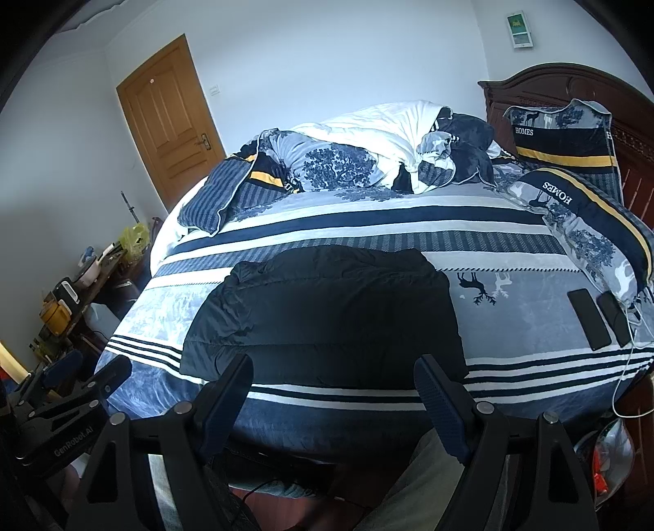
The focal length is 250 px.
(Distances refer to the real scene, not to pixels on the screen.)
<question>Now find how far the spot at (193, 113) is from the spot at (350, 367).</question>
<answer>248.4 centimeters</answer>
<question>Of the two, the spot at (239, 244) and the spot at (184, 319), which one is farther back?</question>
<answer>The spot at (239, 244)</answer>
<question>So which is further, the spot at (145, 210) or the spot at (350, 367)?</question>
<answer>The spot at (145, 210)</answer>
